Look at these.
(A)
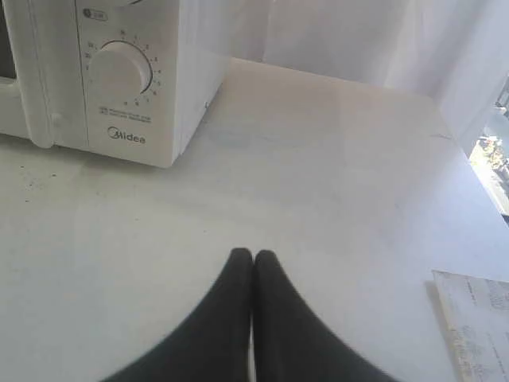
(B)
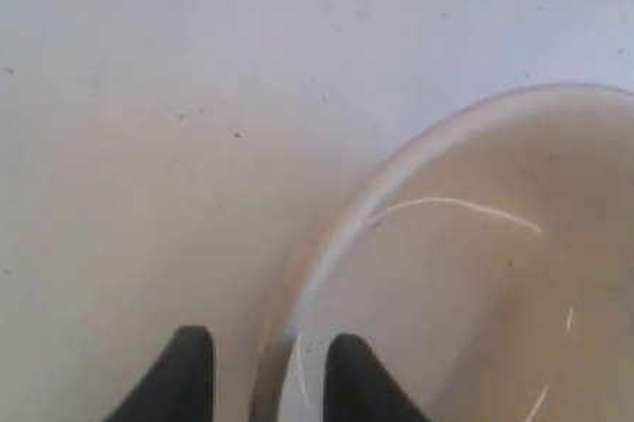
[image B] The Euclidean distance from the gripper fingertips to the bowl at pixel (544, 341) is 9.2 centimetres.
